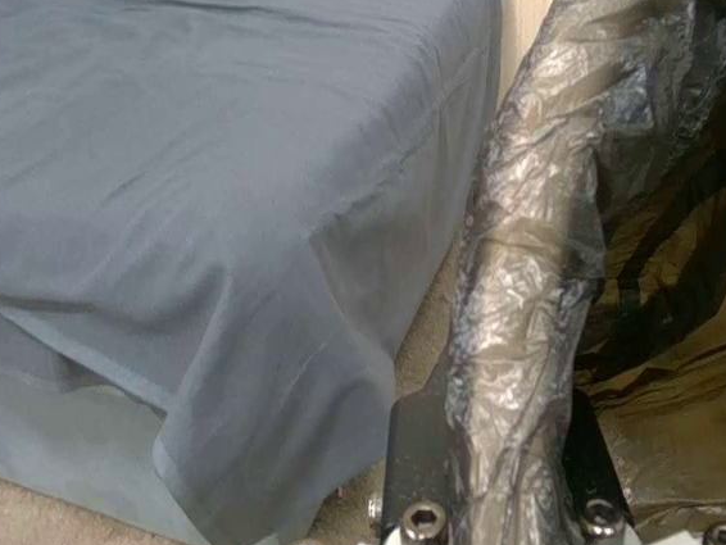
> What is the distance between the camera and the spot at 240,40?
26.4 inches
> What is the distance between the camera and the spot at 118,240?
16.8 inches
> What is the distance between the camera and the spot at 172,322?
16.2 inches
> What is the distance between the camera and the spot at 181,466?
15.3 inches
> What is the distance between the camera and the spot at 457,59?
28.1 inches
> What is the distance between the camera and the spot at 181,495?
15.4 inches
